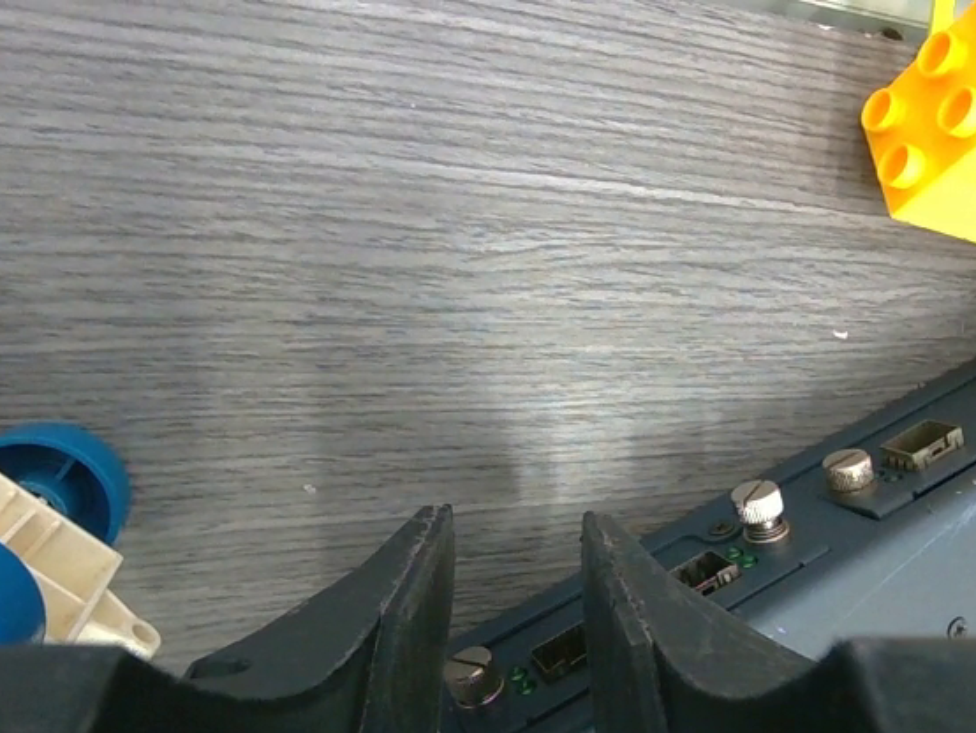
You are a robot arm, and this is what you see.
Operator: How big is the sideways gap from the hand to the port at pixel (x=913, y=450), and which way in inches? Roughly is fine. Just the number. Positive means right.
Robot: 3
Operator: Tell me how much farther the gripper must advance to line up with the port at pixel (x=913, y=450). Give it in inches. Roughly is fine. Just the number.
Robot: 1
